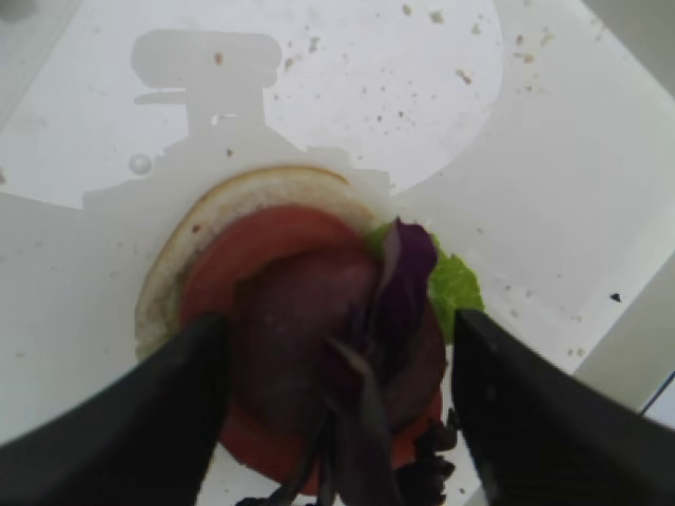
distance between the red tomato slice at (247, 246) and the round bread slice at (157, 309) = 0.034 m
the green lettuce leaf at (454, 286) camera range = 0.159 m
